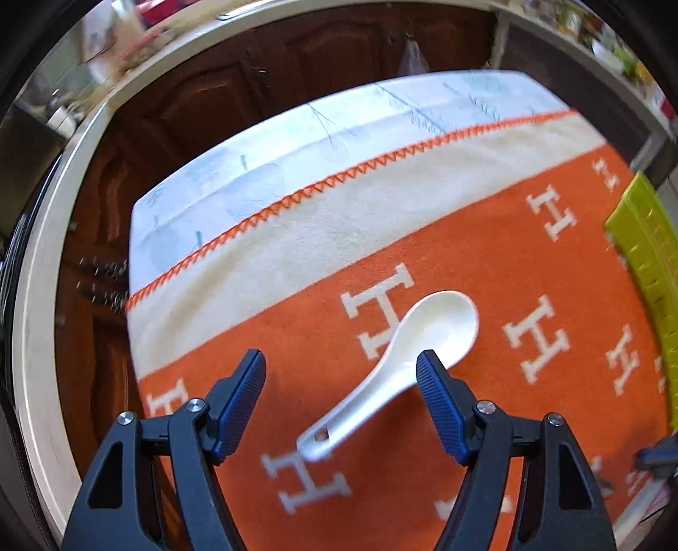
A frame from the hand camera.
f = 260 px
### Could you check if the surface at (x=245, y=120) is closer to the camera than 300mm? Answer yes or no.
No.

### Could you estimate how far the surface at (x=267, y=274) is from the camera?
174mm.

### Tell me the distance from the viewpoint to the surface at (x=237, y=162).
226mm.

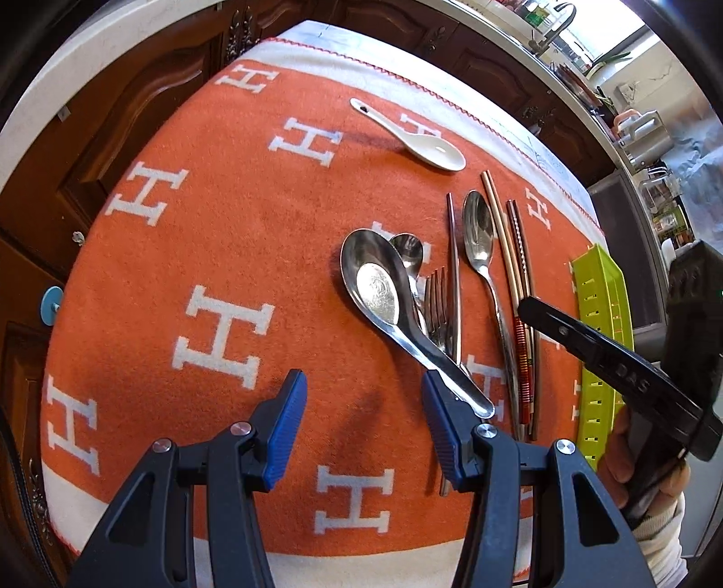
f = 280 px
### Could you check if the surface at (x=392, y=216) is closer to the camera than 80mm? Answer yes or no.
No.

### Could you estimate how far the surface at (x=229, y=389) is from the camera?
124mm.

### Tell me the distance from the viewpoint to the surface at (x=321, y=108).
191mm.

